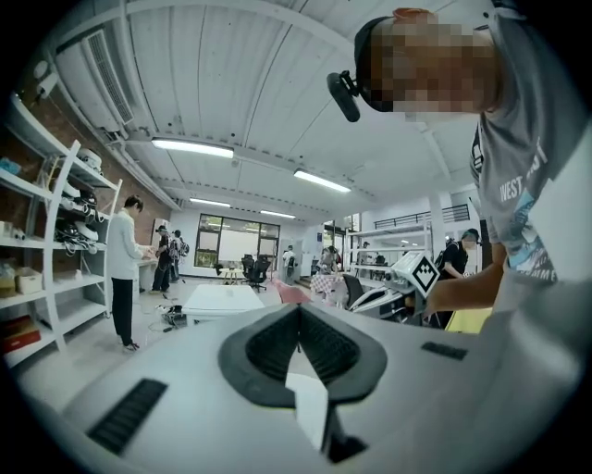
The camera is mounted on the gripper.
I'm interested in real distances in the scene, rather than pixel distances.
Point x=252, y=198 to point x=418, y=268, how far?
4.26 m
Which is further off, point x=367, y=178 or point x=418, y=268?
Point x=367, y=178
Find the depth of point x=252, y=198.
3.99 m
Camera-to-point x=335, y=295 range?
3.04 m
How far into the scene is point x=209, y=170, counting from the camera?
2.65 m
Guess how far point x=278, y=156 is from the lens.
2.27 m
